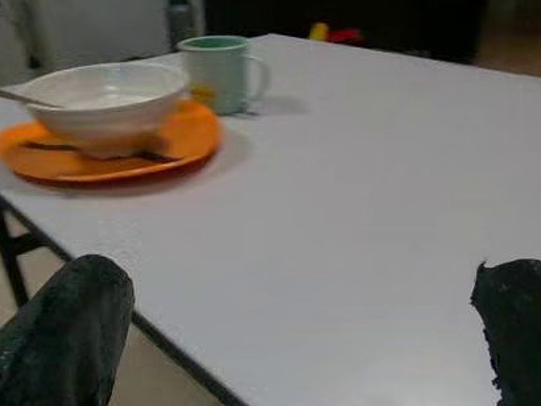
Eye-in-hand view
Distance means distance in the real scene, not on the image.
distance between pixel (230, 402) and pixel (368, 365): 0.07 meters
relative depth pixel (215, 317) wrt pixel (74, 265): 0.21 meters
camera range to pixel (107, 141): 0.48 meters
